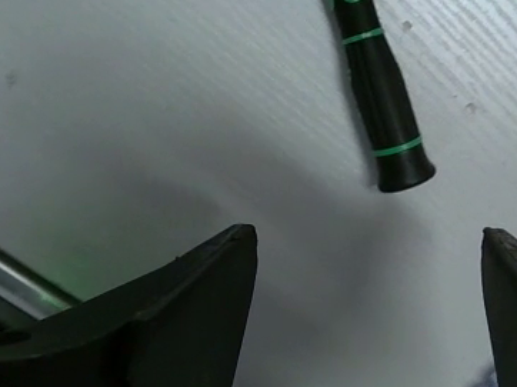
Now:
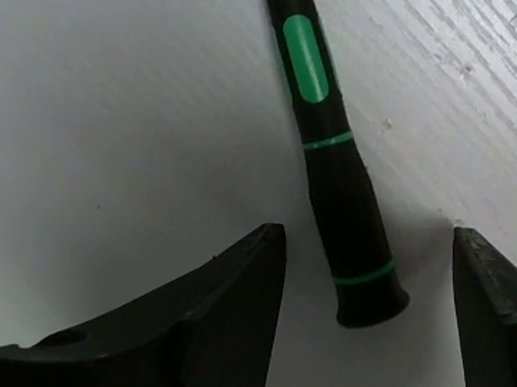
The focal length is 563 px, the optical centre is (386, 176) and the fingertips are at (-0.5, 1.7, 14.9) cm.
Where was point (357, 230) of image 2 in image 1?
[391, 109]
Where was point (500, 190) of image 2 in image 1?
[503, 76]
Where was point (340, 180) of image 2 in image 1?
[374, 68]
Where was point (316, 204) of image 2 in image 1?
[355, 88]
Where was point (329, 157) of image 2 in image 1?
[364, 49]
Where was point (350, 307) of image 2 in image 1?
[387, 177]
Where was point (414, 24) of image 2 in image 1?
out of view
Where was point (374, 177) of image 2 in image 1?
[401, 65]
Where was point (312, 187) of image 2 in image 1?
[352, 75]
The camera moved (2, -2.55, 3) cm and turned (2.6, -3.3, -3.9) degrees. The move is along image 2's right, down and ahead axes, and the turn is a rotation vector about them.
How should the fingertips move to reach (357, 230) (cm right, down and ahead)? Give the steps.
Same point in image 1: (391, 109)
Lens distortion: small
Corrected for the turn = (391, 109) rotated by (-2.6, 3.3, 3.9) degrees = (427, 136)
Disparity in y = 136 − 230 = -94 px
Pixels from centre = 136 − 176 = -40 px
Depth = (focal length × move down − pixels from centre × move ahead) / disparity = (563 × (-2.55) − (-40) × 3) / (-94) = (-1435.65 − (-120)) / (-94) = -1315.65 / (-94) = 14.0 cm
Right of the camera = (x − centre x) × depth / focal length = (357 − 386) × 14.0 / 563 = -0.7 cm
Down from the camera = (y − centre y) × depth / focal length = (230 − 176) × 14.0 / 563 = 1.3 cm
Offset = (right, down, depth) − fingertips = (-0.7, 1.3, 14.0) − (-0.5, 1.7, 14.9) = (-0.2, -0.4, -0.9) cm
Between the fingers? yes
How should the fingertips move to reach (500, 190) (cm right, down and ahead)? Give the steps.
Same point in image 1: (503, 76)
Lens distortion: small
Corrected for the turn = (503, 76) rotated by (-2.6, 3.3, 3.9) degrees = (542, 110)
Disparity in y = 110 − 190 = -80 px
Pixels from centre = 110 − 176 = -66 px
Depth = (focal length × move down − pixels from centre × move ahead) / disparity = (563 × (-2.55) − (-66) × 3) / (-80) = (-1435.65 − (-198)) / (-80) = -1237.65 / (-80) = 15.5 cm
Right of the camera = (x − centre x) × depth / focal length = (500 − 386) × 15.5 / 563 = 3.1 cm
Down from the camera = (y − centre y) × depth / focal length = (190 − 176) × 15.5 / 563 = 0.4 cm
Offset = (right, down, depth) − fingertips = (3.1, 0.4, 15.5) − (-0.5, 1.7, 14.9) = (3.6, -1.3, 0.6) cm
Between the fingers? maybe
